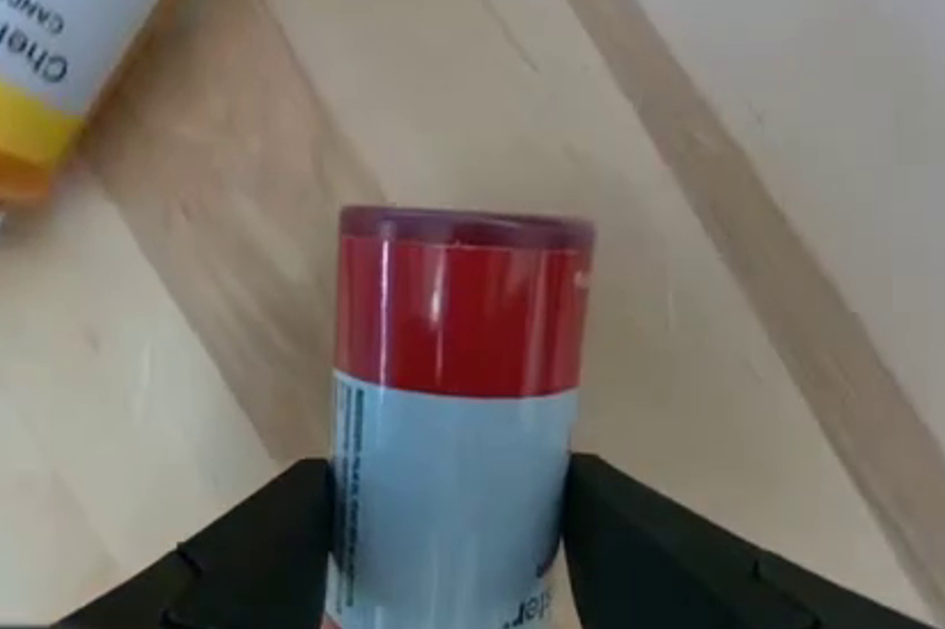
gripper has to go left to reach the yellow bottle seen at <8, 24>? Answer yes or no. yes
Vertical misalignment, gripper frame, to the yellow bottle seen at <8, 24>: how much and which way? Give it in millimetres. up by 66
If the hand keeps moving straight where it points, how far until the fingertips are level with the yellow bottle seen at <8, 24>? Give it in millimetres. 25
